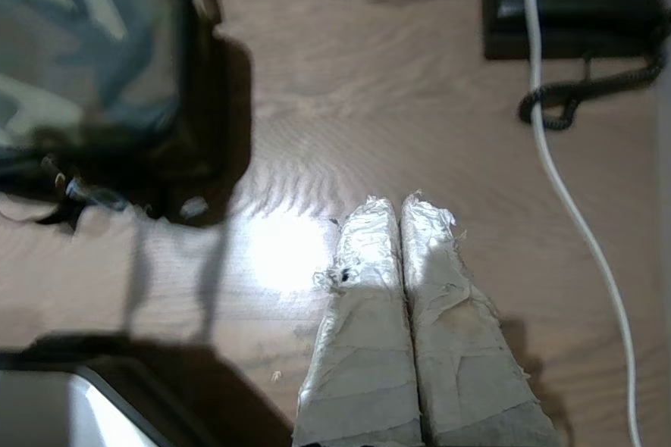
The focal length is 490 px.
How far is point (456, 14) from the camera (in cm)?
63.7
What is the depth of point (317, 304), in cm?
61.9
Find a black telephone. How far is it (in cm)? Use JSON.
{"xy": [606, 17], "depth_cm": 56.8}
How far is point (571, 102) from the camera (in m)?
0.609
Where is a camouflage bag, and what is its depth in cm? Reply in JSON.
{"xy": [44, 69], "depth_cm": 46.2}
